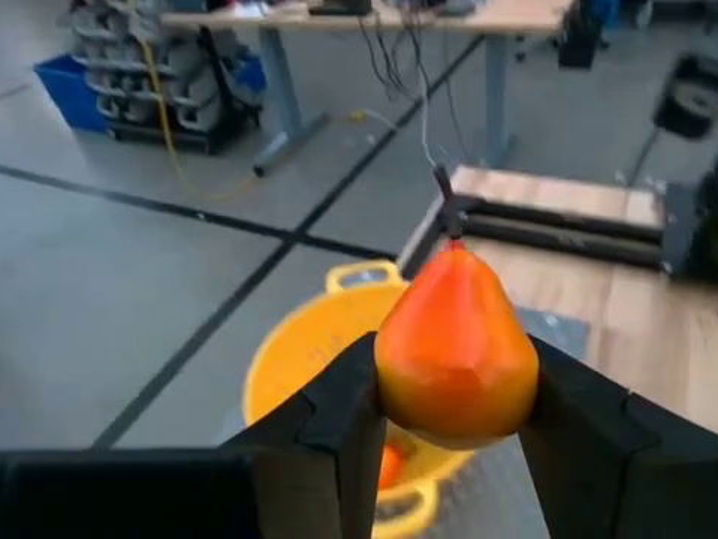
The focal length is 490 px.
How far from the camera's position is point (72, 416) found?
1660 millimetres

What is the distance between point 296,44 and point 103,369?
3.275m

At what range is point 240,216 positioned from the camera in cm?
240.0

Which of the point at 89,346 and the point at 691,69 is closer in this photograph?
the point at 691,69

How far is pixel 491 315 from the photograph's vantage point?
0.079 metres

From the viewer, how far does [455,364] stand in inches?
2.95

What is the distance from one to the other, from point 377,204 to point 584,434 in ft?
7.403

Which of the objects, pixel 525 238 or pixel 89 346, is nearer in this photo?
pixel 525 238

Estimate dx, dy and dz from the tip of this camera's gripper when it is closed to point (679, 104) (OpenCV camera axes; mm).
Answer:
(166, -117, 157)

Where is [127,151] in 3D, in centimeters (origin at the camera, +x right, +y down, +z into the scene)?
(-139.9, -71.6, 309.3)

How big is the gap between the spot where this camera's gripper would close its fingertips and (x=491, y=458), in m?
0.230

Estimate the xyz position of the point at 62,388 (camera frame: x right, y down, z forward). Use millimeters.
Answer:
(-1019, 411, 1763)

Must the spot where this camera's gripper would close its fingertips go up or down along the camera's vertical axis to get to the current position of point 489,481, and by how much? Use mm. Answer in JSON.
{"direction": "down", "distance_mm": 112}

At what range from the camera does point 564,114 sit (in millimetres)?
2659

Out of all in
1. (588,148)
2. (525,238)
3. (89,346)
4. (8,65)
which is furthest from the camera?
(8,65)

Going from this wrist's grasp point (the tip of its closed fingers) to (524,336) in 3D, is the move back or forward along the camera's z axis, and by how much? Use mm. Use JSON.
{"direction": "back", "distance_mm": 25}

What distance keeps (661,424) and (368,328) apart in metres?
0.298

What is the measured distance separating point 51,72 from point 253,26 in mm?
1853

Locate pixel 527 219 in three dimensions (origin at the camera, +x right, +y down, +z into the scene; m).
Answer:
(0.251, -0.075, 0.701)

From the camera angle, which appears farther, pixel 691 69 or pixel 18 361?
pixel 18 361

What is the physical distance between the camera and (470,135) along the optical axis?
2.621m

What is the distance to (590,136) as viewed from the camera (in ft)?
8.040

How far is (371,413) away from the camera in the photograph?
0.270ft

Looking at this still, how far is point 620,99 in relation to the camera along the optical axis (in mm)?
2708

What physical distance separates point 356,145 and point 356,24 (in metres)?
0.921

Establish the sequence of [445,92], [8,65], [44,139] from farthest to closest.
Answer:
[8,65], [44,139], [445,92]

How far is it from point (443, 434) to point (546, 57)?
3766 millimetres
